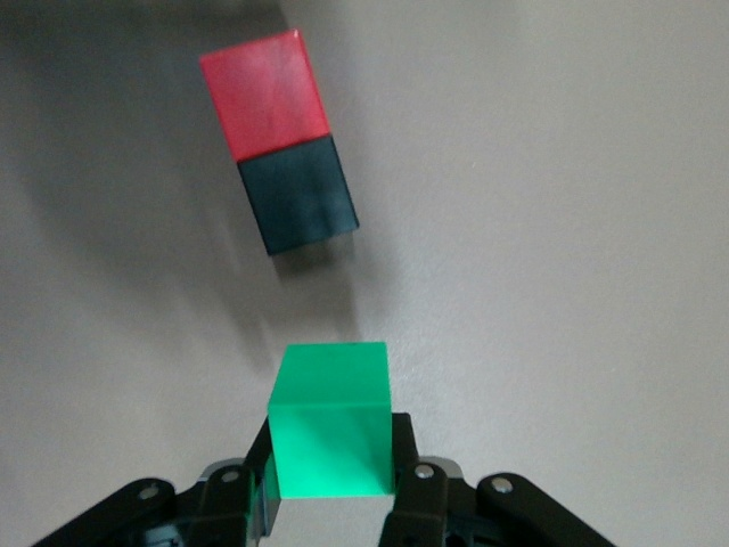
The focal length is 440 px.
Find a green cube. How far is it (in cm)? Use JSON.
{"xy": [330, 407], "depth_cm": 12.1}
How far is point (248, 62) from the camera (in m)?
0.139
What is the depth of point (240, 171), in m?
0.146
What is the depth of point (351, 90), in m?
0.181
